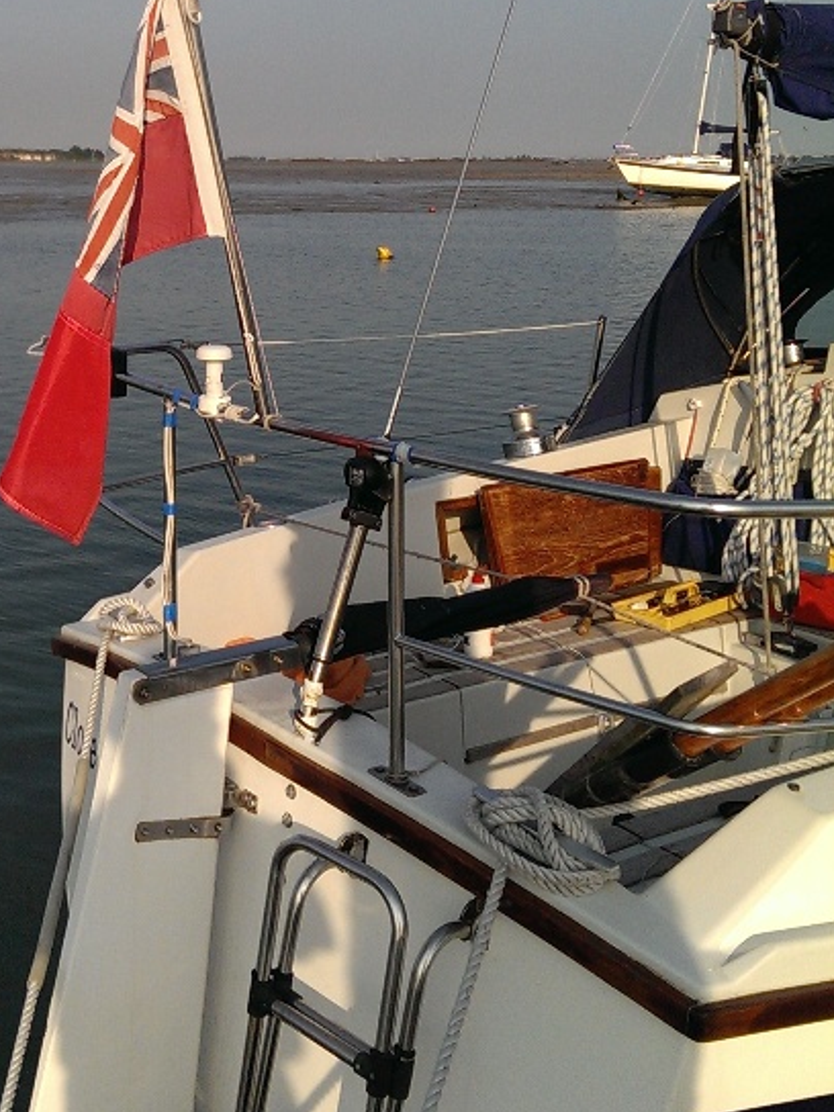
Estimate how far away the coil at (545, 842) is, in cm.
238.8
